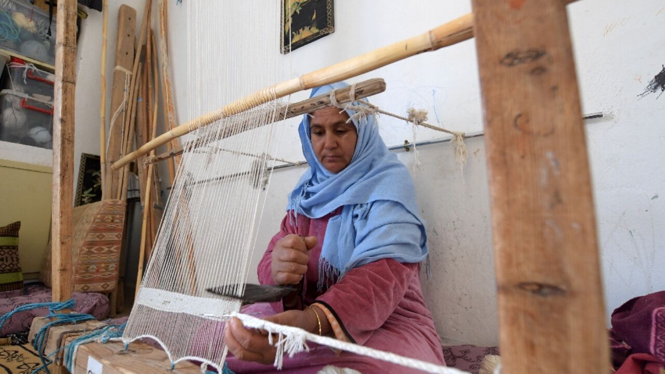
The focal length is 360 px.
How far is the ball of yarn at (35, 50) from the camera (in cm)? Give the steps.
Opposite edges: (20, 45), (48, 54)
True span: about 23.7 cm
Apparent span = sqrt((48 - 20)^2 + (54 - 45)^2) = 29 px
Distance = focal length * true span / apparent span = 360 * 23.7 / 29 = 294.2 cm
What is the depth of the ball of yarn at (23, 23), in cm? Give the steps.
Opposite edges: (12, 15), (37, 30)
True span: about 23.6 cm
Apparent span = sqrt((37 - 12)^2 + (30 - 15)^2) = 29 px
Distance = focal length * true span / apparent span = 360 * 23.6 / 29 = 293.0 cm
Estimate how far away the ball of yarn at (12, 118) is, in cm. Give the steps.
Opposite edges: (1, 118), (26, 118)
True span: about 19.4 cm
Apparent span = 26 - 1 = 25 px
Distance = focal length * true span / apparent span = 360 * 19.4 / 25 = 279.4 cm
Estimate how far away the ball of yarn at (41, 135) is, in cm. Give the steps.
Opposite edges: (28, 135), (51, 135)
True span: about 18.6 cm
Apparent span = 51 - 28 = 23 px
Distance = focal length * true span / apparent span = 360 * 18.6 / 23 = 291.1 cm
